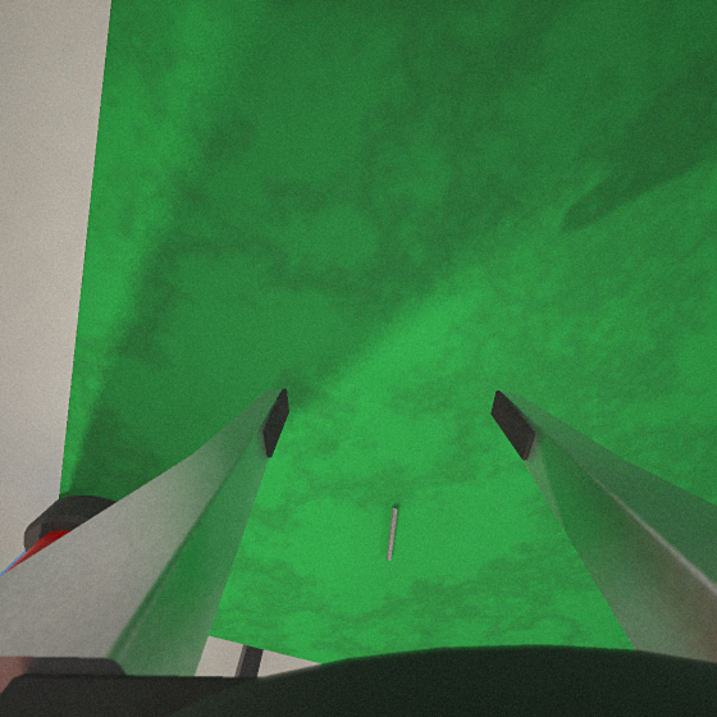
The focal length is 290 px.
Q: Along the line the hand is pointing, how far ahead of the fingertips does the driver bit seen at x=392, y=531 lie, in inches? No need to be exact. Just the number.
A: 3
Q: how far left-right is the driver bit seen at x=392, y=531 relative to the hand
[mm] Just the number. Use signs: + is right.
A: 16
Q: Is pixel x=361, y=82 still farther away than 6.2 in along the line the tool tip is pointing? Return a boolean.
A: False
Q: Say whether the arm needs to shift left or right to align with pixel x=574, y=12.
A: right
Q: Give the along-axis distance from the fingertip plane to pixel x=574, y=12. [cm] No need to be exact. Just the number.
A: 8
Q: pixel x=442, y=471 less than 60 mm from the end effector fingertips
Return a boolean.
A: False
